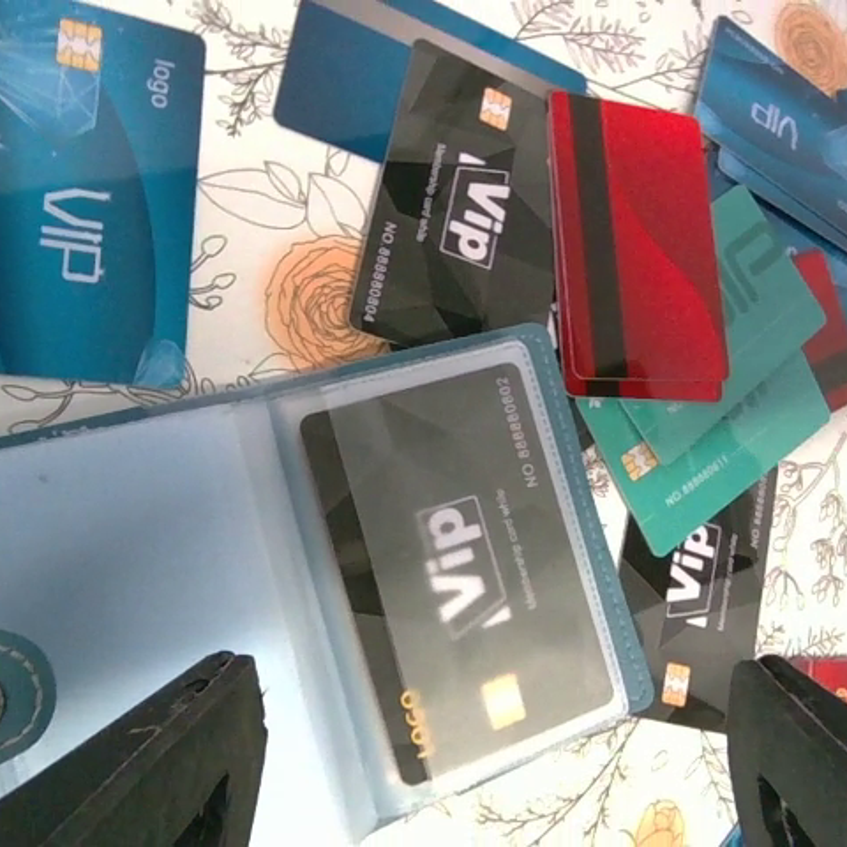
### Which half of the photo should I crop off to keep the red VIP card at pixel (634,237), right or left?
Left

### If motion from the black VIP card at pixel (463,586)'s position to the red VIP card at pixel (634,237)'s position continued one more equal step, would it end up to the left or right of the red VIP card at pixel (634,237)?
Right

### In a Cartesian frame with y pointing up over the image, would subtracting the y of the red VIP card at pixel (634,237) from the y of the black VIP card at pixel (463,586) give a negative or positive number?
Negative

